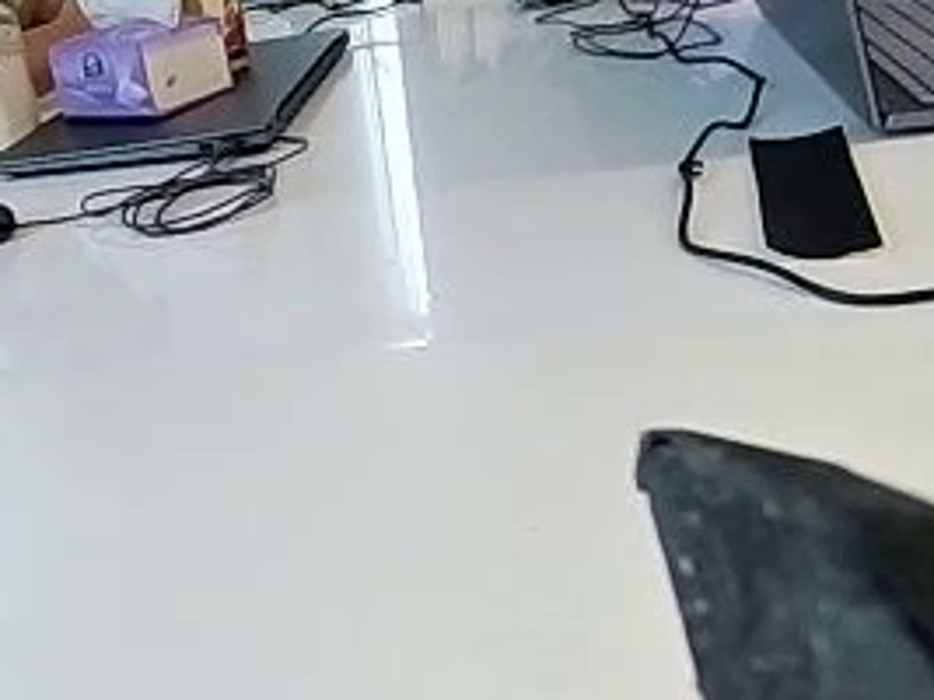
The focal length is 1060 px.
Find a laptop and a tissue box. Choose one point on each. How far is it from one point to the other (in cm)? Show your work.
Laptop: pixel (253, 113), depth ≈ 79.3 cm
Tissue box: pixel (145, 68), depth ≈ 80.9 cm
Offset in the image plane ≈ 9.2 cm
Depth offset = 80.9 − 79.3 = 1.6 cm
Total distance = √(offset in the image plane² + depth offset²) = √(9.2² + 1.6²) = 9.3 cm
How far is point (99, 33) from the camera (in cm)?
84.1
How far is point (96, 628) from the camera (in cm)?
33.3
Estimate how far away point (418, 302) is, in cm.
50.2
